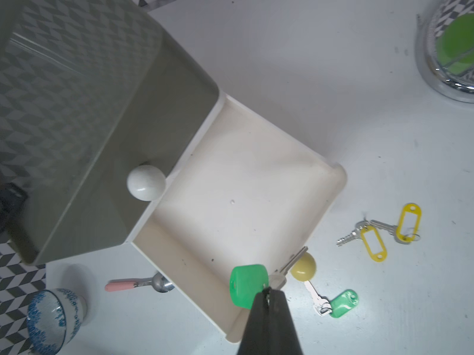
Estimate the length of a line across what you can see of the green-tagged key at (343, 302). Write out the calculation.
Real span ≈ 4.3 cm
Edges: (331, 311), (356, 294)
Apparent span = √((356 - 331)² + (311 - 294)²) = 30 px
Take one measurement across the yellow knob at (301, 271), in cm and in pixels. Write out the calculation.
Real span ≈ 2.6 cm
Edges: (295, 278), (314, 259)
Apparent span = √((314 - 295)² + (278 - 259)²) = 27 px
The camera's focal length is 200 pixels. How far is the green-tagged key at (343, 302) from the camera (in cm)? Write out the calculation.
Distance = focal length · real span / apparent span = 200 · 4.3 / 30 = 28.7 cm
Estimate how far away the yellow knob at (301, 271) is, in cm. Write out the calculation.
Distance = focal length · real span / apparent span = 200 · 2.6 / 27 = 19.3 cm
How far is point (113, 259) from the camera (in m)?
0.42
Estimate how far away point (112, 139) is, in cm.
13.4
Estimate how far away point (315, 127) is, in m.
0.31
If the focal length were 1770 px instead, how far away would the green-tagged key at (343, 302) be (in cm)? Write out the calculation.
Distance = focal length · real span / apparent span = 1770 · 4.3 / 30 = 253.7 cm
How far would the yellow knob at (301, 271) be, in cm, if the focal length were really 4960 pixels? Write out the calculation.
Distance = focal length · real span / apparent span = 4960 · 2.6 / 27 = 477.6 cm
